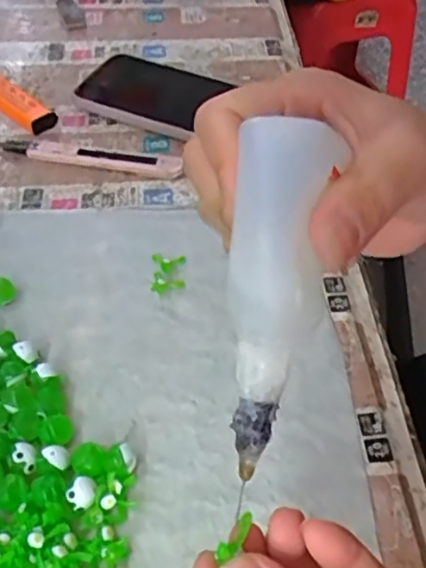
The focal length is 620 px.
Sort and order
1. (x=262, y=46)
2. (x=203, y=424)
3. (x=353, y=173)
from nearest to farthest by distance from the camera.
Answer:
(x=353, y=173)
(x=203, y=424)
(x=262, y=46)

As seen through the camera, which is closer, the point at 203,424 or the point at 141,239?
the point at 203,424

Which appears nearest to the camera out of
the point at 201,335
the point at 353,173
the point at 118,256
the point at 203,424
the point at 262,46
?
the point at 353,173

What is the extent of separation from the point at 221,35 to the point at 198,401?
1.286 feet

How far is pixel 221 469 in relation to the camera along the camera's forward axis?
0.995 feet

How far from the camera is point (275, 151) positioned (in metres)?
0.172

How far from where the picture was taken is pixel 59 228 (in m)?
0.416

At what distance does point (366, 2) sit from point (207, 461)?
125.7cm

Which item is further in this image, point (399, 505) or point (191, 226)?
point (191, 226)

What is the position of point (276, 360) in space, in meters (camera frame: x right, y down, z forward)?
(0.018, 0.022, 0.175)

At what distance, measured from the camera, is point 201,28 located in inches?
23.44

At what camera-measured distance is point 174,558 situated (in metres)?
0.274

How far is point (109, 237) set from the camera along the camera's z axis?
40.7 cm

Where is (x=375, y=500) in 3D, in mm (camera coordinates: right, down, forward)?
(77, 102, 289)

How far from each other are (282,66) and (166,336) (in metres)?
0.312

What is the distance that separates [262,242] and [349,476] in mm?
173

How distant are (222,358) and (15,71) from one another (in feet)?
1.109

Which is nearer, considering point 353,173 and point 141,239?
point 353,173

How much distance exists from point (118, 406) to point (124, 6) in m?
0.446

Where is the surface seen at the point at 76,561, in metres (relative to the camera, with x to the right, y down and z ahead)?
(-0.057, 0.117, 0.266)

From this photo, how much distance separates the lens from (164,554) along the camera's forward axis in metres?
0.276

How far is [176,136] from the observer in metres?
0.474

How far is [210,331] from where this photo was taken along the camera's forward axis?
35.7 cm
